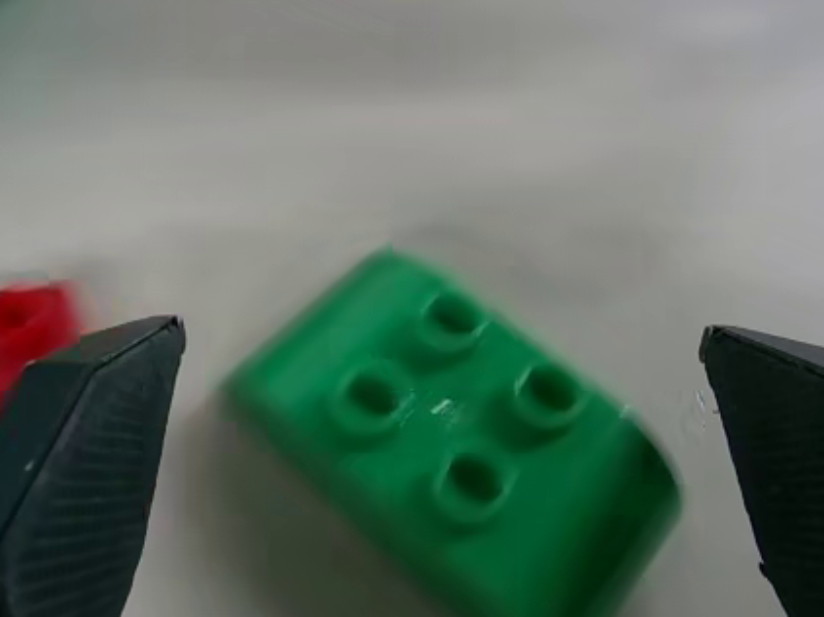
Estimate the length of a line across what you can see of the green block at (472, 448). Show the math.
Actual size ~ 5.8 cm
Opposite edges: (313, 303), (627, 590)
Apparent size = sqrt((627 - 313)**2 + (590 - 303)**2) = 425 px
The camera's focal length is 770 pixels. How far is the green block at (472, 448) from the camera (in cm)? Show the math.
Depth = focal length * actual size / apparent size = 770 * 5.8 / 425 = 10.5 cm
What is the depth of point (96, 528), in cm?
7.1
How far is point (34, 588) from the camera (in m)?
0.060
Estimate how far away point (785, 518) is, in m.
0.082
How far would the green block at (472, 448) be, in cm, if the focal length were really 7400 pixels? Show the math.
Depth = focal length * actual size / apparent size = 7400 * 5.8 / 425 = 101.0 cm
